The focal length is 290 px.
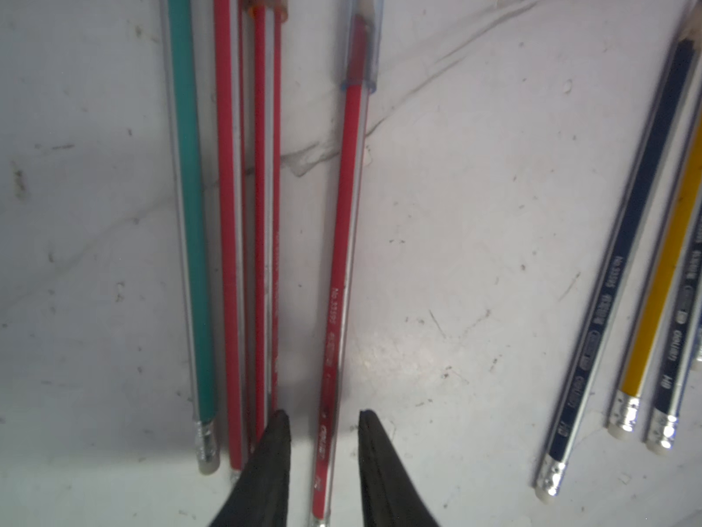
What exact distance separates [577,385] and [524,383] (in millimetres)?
22

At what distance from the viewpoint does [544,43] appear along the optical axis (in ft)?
0.33

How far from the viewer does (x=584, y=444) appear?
0.458ft

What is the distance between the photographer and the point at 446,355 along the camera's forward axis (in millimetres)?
115

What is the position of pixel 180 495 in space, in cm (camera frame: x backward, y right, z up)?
(-10.1, -6.1, -7.7)

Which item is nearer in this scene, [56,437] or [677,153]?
[56,437]

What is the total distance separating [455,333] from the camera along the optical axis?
0.11m

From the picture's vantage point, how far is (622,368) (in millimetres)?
136

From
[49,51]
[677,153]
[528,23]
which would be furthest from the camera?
[677,153]

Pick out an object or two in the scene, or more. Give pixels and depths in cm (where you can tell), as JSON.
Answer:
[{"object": "bare pencils", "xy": [684, 205]}, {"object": "capped pencils", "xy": [233, 227], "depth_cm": 8.5}, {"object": "clear cover", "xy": [361, 46]}]

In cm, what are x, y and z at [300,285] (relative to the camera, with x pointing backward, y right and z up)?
(-9.7, -1.7, -0.7)

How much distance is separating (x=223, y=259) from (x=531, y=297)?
11.3cm

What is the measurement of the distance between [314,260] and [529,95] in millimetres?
89

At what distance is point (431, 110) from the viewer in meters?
0.10

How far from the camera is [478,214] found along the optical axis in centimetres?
10.8

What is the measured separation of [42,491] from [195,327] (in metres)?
0.07

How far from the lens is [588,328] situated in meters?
0.12

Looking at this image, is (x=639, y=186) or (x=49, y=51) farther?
(x=639, y=186)
